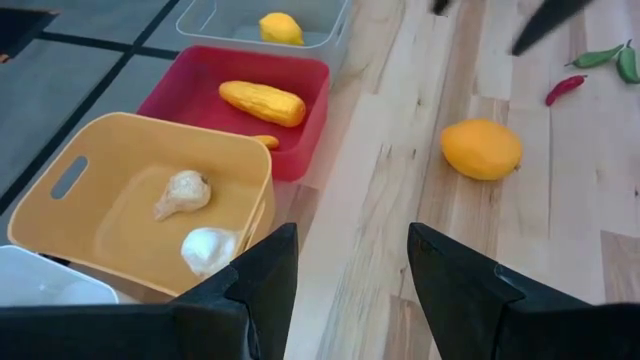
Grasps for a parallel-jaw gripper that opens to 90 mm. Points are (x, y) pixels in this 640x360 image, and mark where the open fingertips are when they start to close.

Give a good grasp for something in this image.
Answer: [[435, 134], [522, 166]]

